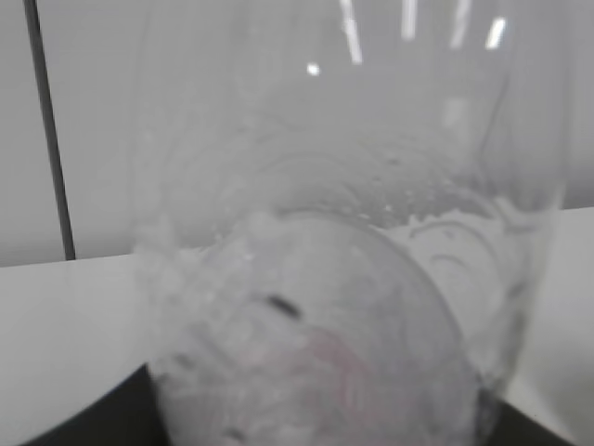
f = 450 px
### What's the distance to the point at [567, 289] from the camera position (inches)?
14.7 inches from the camera.

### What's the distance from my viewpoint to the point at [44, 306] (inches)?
10.1 inches.

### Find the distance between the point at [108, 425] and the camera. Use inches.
I'd say 2.7 inches.

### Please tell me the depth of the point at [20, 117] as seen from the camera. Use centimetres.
It's roughly 28.6 centimetres from the lens.

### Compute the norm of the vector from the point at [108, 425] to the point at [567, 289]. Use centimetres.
Around 39.4 centimetres, point to point.

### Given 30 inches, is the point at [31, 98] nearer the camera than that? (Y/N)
Y

